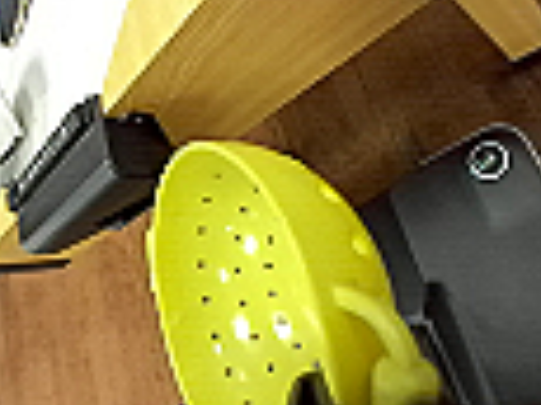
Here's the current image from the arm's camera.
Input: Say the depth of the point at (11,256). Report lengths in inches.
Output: Roughly 24 in
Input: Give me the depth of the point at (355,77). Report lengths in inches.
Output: Roughly 43 in
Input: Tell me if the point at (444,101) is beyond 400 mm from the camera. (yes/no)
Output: Yes
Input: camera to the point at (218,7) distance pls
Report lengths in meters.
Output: Roughly 0.26 m
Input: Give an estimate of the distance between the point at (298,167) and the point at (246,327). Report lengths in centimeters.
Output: Roughly 9 cm
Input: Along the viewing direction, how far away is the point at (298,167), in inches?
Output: Roughly 7 in
